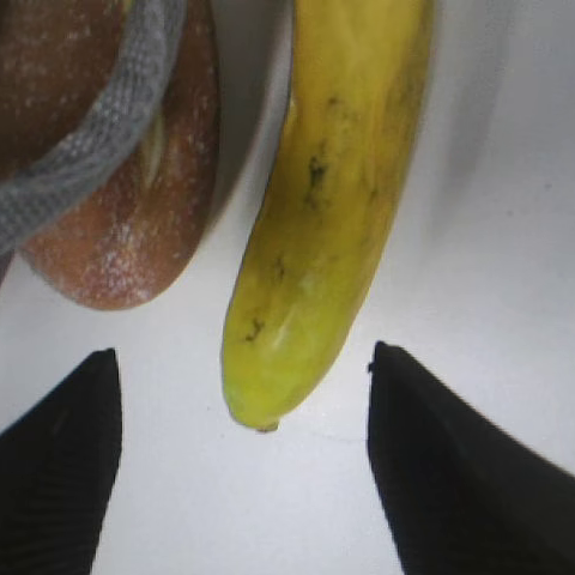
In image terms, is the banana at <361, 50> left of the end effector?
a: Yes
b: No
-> b
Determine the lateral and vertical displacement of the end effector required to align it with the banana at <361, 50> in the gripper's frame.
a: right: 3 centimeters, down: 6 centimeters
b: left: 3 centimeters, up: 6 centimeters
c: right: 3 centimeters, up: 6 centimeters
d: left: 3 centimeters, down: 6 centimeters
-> c
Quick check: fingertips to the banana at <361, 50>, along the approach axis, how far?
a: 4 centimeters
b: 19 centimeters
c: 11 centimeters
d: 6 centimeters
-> d
